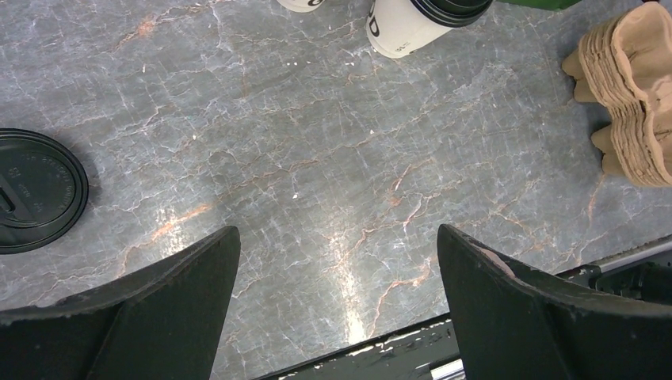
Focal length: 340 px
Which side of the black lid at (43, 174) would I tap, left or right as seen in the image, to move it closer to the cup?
Left.
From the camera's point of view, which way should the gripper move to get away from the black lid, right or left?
Right.
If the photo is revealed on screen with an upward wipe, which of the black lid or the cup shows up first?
The black lid.
